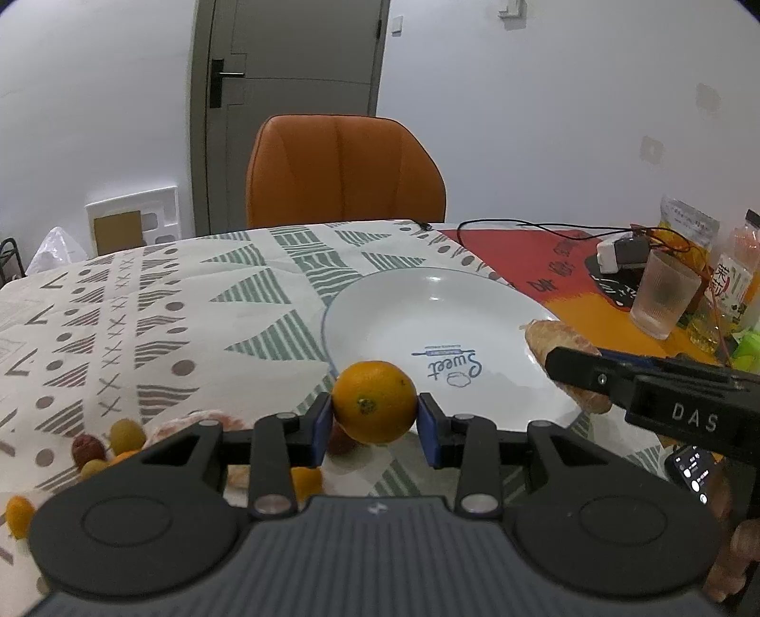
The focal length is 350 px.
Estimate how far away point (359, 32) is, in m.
1.29
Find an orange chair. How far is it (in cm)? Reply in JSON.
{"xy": [344, 171], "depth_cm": 76.0}
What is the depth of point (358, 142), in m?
0.75
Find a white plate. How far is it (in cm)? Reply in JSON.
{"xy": [380, 308], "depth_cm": 30.2}
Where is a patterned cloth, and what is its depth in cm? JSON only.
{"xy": [142, 304], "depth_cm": 29.7}
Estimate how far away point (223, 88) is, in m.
1.20
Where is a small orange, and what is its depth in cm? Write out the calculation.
Position in the image: (374, 401)
Edges: (368, 361), (380, 445)
Span in pixels = sqrt((380 - 368)^2 + (445 - 361)^2) = 85 px
Actual span ≈ 3.6 cm
Depth = focal length * actual span / span in pixels = 350 * 3.6 / 85 = 14.8 cm
